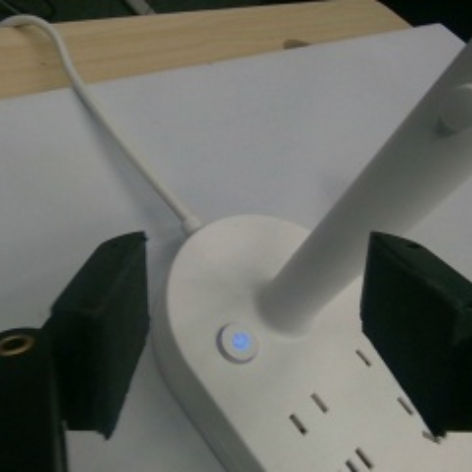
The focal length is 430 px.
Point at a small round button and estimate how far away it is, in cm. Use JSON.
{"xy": [236, 339], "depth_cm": 16.3}
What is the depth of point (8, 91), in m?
0.274
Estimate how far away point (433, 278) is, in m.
0.079
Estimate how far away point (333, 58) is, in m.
0.390
